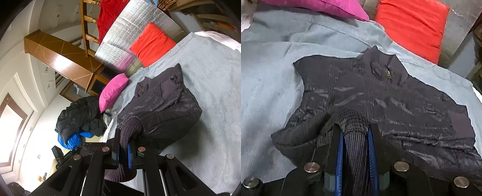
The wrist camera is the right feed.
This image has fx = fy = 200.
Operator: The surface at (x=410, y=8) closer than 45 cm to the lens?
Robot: nope
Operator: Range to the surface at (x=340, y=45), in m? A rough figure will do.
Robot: 0.63 m
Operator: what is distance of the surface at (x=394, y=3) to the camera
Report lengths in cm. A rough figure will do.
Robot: 90 cm
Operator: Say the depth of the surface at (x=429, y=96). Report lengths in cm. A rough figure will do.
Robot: 59 cm
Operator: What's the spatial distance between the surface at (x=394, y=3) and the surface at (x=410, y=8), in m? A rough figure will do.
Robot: 0.09 m
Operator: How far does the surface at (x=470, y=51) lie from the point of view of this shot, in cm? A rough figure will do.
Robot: 112 cm
